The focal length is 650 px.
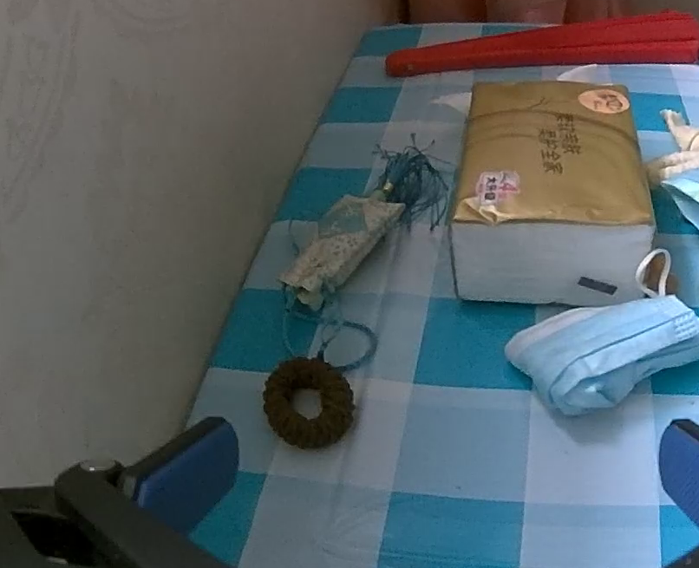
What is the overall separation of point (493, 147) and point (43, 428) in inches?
9.34

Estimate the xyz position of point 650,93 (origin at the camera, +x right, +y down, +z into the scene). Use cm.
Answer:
(22.4, -14.5, 43.5)

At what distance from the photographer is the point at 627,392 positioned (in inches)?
10.02

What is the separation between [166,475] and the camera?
0.355 feet

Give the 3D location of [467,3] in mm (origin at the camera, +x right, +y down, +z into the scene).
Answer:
(124, -312, 661)

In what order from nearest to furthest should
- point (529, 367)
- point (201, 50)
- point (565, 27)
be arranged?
point (529, 367), point (201, 50), point (565, 27)

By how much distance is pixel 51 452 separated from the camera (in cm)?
21.1

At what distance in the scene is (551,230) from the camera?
273 millimetres

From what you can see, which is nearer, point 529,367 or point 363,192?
point 529,367

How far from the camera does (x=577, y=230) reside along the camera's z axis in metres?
0.27

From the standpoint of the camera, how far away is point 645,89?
43.9 cm

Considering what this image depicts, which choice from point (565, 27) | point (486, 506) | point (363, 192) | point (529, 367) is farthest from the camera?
point (565, 27)

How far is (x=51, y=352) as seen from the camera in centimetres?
21.3

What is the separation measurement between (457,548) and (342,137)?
0.989 feet

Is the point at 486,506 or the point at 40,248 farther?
the point at 486,506

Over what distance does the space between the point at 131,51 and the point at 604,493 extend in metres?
0.26

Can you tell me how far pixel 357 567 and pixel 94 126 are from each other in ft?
0.64

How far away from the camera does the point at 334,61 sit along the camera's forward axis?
0.49 meters

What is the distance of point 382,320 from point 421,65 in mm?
259

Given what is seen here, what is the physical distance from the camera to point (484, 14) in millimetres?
665

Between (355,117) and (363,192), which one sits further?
(355,117)

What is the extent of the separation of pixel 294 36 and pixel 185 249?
0.19 metres

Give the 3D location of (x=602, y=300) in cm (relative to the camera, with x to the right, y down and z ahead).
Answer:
(12.1, 0.8, 29.5)
